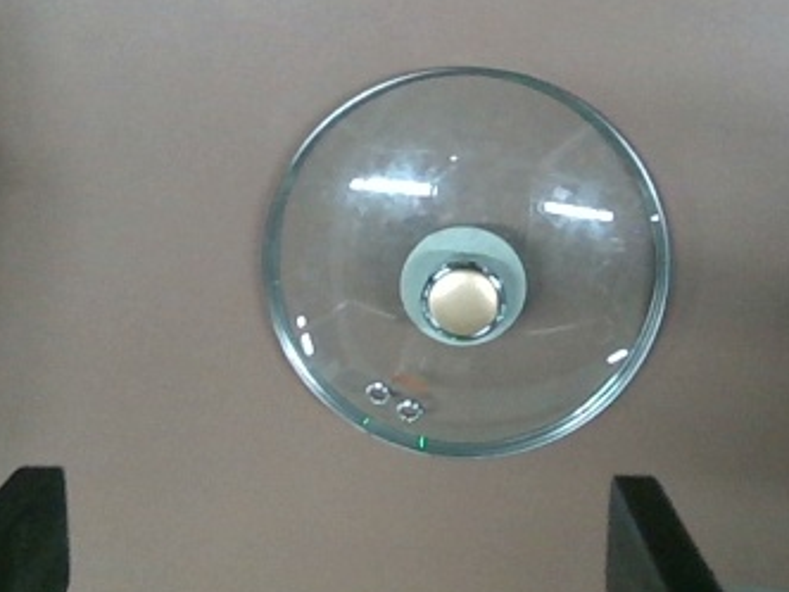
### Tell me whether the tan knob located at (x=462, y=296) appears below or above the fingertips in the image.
above

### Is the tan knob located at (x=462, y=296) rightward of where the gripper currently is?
yep

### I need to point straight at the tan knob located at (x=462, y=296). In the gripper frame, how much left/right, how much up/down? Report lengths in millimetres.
44 millimetres right and 29 millimetres down

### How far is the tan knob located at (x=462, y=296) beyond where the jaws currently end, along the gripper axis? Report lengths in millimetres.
~323 millimetres

